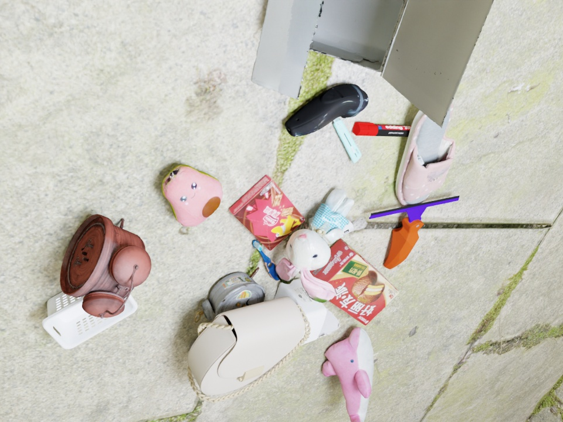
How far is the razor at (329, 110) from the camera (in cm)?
86.0
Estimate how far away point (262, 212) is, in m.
0.932
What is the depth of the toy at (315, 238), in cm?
96.7
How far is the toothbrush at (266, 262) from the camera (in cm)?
101.8
